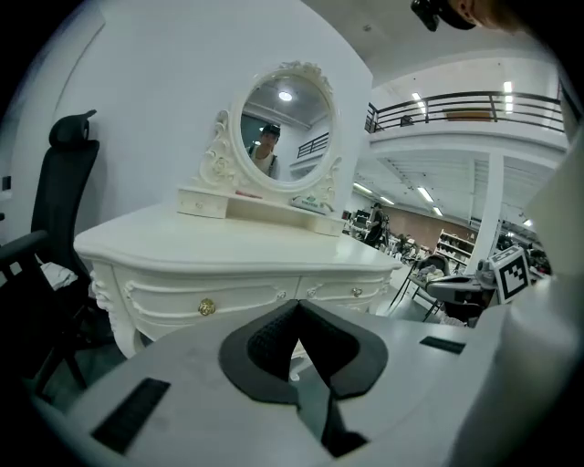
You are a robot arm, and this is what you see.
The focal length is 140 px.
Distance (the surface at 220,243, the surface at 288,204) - 36 centimeters
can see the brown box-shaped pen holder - false
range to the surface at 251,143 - 51 centimeters
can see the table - true
